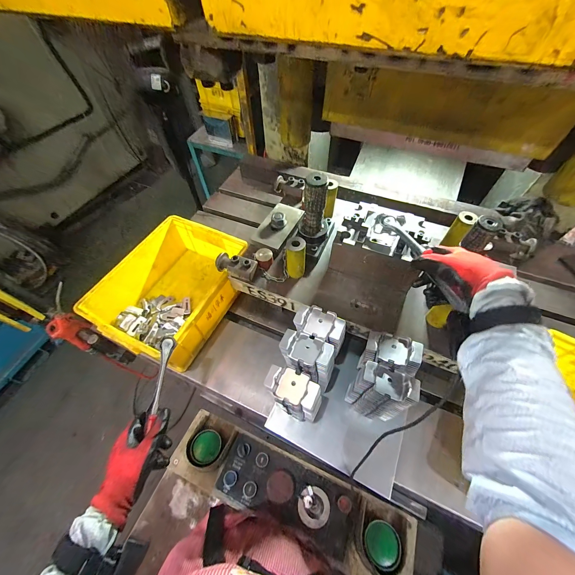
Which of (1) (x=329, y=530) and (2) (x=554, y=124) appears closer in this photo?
(2) (x=554, y=124)

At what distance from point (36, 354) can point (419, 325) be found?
7.314ft

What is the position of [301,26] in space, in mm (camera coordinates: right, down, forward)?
(6, -122, 121)

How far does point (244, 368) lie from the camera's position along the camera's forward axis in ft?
1.986

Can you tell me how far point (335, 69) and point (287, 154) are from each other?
717 mm

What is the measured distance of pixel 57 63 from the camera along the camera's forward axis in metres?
1.857

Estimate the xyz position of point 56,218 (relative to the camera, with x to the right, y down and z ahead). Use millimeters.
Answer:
(-1934, -574, 2163)

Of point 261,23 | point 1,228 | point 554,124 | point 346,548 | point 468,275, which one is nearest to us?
point 261,23

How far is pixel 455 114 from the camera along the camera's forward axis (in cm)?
26.1

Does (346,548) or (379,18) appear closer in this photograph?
(379,18)

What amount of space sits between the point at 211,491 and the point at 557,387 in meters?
0.667

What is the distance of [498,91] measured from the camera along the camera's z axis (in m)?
0.237

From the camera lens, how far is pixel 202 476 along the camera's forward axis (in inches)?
24.01

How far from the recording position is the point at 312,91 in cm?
30.0

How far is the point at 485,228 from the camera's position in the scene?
0.430m

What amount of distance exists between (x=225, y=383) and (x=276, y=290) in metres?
0.243

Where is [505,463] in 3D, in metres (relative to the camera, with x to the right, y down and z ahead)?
(0.199, 0.161, 0.236)

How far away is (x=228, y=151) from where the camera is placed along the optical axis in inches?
52.36

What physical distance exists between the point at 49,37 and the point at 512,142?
2.764m

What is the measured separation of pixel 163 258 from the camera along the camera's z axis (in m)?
0.739

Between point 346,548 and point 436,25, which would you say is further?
point 346,548

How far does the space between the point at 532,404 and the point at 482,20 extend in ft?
0.967

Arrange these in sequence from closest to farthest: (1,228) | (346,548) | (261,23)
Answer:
1. (261,23)
2. (346,548)
3. (1,228)
